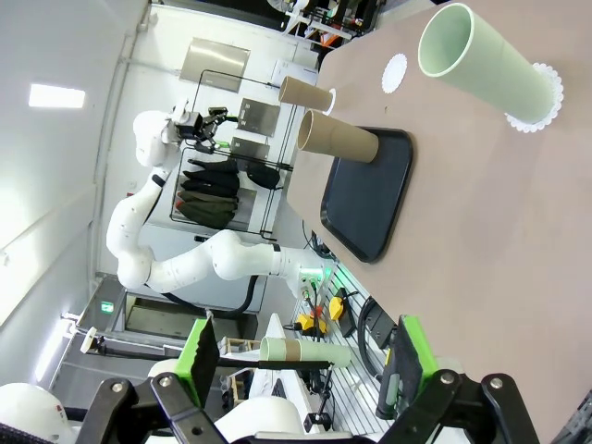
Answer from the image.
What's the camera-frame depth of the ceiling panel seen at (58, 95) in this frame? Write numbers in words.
Two hundred thirteen centimetres
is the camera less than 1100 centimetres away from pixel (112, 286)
Yes
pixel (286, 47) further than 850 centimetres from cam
No
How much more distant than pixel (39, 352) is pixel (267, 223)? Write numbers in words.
Two hundred thirty-seven centimetres
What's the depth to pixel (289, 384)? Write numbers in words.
One hundred nine centimetres
